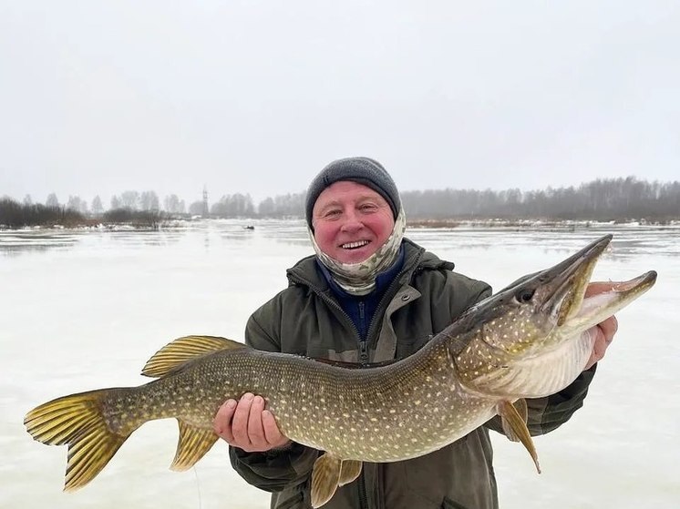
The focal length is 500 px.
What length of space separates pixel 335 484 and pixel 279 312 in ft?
2.13

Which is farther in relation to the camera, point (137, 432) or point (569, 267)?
point (137, 432)

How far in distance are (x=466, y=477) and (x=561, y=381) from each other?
49cm

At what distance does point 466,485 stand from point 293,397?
63 cm

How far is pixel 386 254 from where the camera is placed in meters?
1.91

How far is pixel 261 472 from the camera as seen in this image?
1.68m

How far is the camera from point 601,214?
5309 cm

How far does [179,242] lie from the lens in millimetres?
21500

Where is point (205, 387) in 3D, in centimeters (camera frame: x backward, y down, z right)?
(-174, 47, -47)

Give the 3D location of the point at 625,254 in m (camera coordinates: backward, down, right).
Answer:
(-12.41, 0.00, 7.14)

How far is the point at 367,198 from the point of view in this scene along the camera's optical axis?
2.00 metres

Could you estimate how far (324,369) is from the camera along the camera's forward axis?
166 cm

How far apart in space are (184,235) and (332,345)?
91.1 feet

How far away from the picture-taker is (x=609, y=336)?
144 centimetres

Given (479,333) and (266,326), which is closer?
(479,333)

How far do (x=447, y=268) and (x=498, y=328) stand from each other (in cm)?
56

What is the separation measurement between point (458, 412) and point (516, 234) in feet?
81.4

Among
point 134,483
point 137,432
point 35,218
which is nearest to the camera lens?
point 134,483

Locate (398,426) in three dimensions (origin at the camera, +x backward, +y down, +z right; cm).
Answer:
(-154, 54, 18)

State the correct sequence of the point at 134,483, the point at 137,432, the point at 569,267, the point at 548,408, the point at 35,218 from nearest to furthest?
the point at 569,267 < the point at 548,408 < the point at 134,483 < the point at 137,432 < the point at 35,218

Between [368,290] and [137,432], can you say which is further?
[137,432]

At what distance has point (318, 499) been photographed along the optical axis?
1.54 metres

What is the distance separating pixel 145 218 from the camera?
43531 mm
